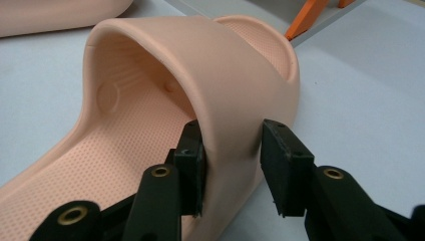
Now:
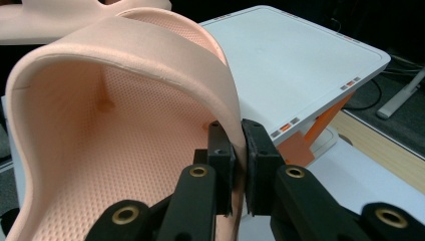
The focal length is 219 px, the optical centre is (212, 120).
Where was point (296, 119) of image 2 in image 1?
out of view
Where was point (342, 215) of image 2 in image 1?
on the gripper
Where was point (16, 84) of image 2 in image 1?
moved
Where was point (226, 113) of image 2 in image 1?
moved
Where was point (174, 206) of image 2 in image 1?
on the gripper
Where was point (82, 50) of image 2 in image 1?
moved
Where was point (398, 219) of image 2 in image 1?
on the gripper
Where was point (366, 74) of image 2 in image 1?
out of view
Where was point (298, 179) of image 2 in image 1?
on the gripper
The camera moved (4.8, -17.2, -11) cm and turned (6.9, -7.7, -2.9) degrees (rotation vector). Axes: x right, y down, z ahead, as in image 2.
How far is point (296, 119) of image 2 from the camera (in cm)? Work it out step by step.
Same point in image 1: out of view, so can't triangulate
Depth by eye ≈ 20.6 cm
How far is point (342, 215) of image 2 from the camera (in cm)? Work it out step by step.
Same point in image 1: it moves with the camera, so can't triangulate
Depth by eye ≈ 5.1 cm
